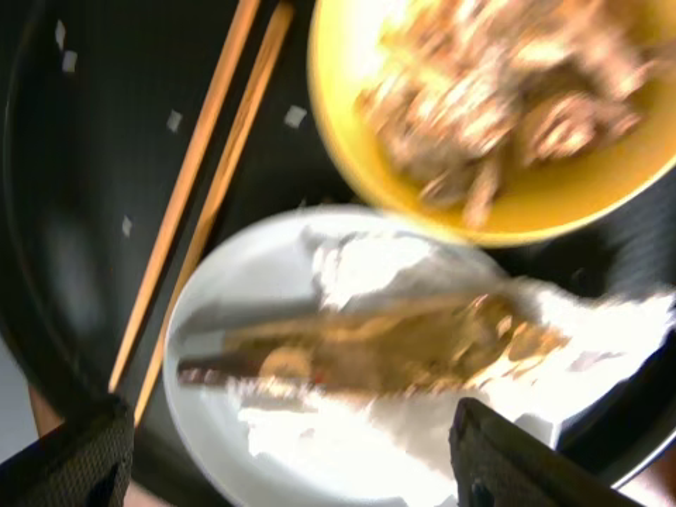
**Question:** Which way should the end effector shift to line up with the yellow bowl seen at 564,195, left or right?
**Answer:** right

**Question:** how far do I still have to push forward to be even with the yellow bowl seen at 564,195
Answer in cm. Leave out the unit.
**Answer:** 7.2

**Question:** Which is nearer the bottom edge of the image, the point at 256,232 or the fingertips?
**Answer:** the fingertips

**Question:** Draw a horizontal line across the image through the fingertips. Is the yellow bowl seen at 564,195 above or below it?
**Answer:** above

